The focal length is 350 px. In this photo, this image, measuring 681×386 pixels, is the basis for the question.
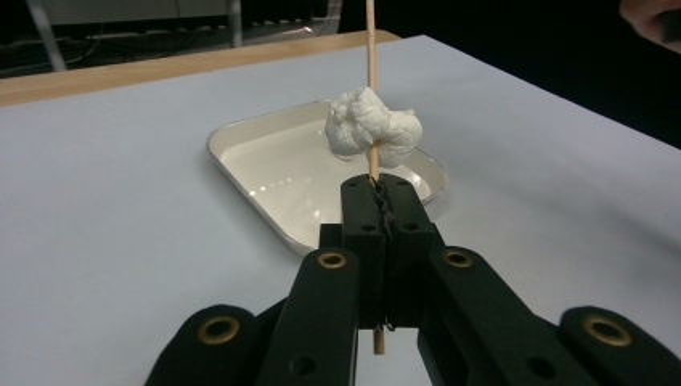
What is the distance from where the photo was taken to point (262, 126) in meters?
0.305

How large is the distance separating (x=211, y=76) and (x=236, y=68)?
0.035 meters

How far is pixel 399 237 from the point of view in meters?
0.078

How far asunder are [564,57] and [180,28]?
1.877 metres

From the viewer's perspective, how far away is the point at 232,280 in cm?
20.2

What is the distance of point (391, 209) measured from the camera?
0.089 meters

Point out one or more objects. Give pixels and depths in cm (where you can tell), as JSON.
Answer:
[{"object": "thin wooden skewer", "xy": [370, 49]}, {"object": "white marshmallow", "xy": [373, 127], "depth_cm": 12.1}]

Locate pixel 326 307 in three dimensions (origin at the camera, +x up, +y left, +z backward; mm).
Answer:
(-20, 2, -60)

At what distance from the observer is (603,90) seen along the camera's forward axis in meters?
0.766

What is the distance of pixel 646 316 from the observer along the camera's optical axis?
230 mm

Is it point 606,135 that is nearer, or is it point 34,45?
point 606,135

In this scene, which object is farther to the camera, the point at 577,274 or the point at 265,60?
the point at 265,60

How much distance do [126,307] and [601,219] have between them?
0.360 meters

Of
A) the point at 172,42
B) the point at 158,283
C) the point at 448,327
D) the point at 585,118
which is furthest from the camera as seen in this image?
the point at 172,42

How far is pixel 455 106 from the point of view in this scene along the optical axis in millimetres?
419

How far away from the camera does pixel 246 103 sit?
0.350m

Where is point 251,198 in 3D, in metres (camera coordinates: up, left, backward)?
(-0.003, 0.059, -0.229)

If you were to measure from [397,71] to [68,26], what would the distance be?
1554 millimetres
